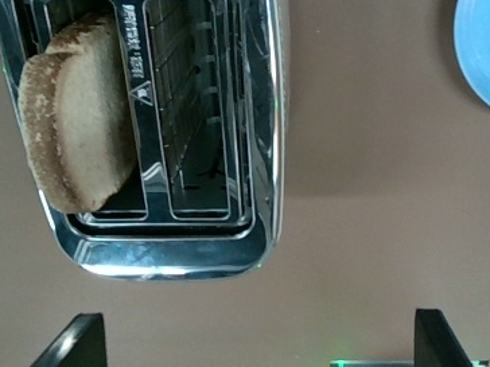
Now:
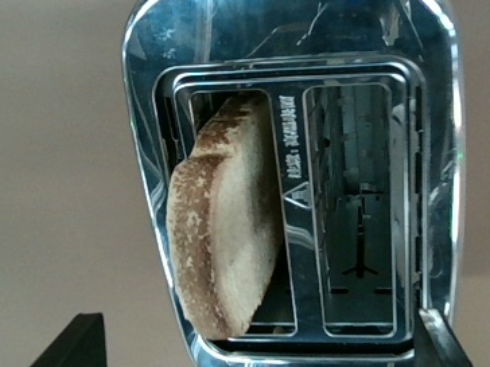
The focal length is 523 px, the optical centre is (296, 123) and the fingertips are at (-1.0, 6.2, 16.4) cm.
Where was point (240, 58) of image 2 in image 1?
out of view
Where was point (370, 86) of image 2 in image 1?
[200, 1]
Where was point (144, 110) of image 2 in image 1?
[4, 12]
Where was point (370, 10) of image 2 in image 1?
out of view
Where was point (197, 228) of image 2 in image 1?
[44, 108]
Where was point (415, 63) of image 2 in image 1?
out of view
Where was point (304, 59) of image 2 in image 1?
out of view
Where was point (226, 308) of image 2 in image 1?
[75, 181]
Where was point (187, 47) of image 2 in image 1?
out of view
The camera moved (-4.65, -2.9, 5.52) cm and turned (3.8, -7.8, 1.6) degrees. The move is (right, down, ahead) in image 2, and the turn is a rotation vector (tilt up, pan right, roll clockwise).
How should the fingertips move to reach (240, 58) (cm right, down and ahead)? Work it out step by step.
Match in image 1: out of view, so can't triangulate
Estimated depth ~ 22.2 cm
Right of the camera = (x - centre x) * depth / focal length = (240 - 296) * 22.2 / 523 = -2.4 cm
Down from the camera = (y - centre y) * depth / focal length = (58 - 123) * 22.2 / 523 = -2.8 cm
From the fingertips = (right, down, depth) - fingertips = (-2.4, -2.8, 22.2) - (-1.0, 6.2, 16.4) = (-1.4, -9.0, 5.8) cm
If I closed now, would that point be between the fingertips? no
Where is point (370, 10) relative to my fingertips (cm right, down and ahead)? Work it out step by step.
Match in image 1: out of view, so can't triangulate
Estimated depth ~ 20.9 cm
Right of the camera = (x - centre x) * depth / focal length = (370 - 296) * 20.9 / 523 = 3.0 cm
Down from the camera = (y - centre y) * depth / focal length = (10 - 123) * 20.9 / 523 = -4.5 cm
From the fingertips = (right, down, depth) - fingertips = (3.0, -4.5, 20.9) - (-1.0, 6.2, 16.4) = (4.0, -10.7, 4.5) cm
If I closed now, would that point be between the fingertips? no
